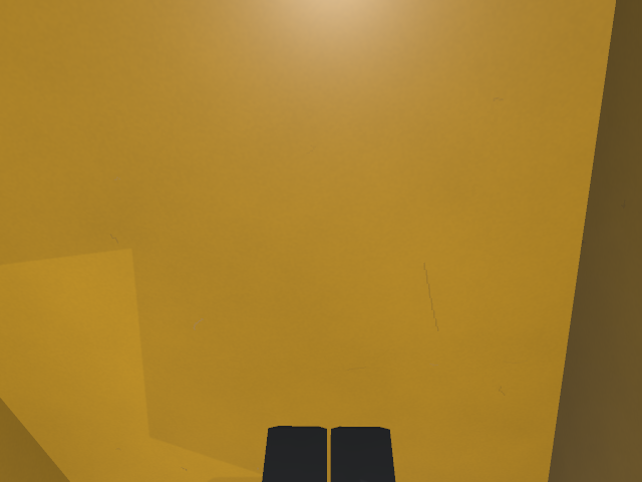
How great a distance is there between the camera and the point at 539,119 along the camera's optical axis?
8.4cm

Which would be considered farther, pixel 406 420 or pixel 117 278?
pixel 406 420

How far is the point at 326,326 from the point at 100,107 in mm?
63

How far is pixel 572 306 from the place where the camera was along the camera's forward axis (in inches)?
4.23

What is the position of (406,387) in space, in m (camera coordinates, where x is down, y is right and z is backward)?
(0.036, 0.021, -0.124)

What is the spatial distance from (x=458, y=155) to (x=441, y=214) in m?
0.012

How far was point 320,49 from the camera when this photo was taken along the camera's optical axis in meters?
0.079

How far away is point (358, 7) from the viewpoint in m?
0.075

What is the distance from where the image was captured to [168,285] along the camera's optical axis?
0.356ft

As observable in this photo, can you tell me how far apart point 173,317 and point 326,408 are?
46 mm

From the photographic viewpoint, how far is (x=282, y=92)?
0.273ft

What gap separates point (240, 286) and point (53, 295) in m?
0.042

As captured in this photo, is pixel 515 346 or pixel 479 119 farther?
pixel 515 346

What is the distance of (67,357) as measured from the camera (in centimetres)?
12.3

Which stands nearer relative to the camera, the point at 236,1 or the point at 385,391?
the point at 236,1

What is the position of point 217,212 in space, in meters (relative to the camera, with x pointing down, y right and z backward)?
(-0.005, -0.020, -0.097)

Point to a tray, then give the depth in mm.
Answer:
[320,236], 100 mm

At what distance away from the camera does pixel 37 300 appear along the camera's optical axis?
113 millimetres
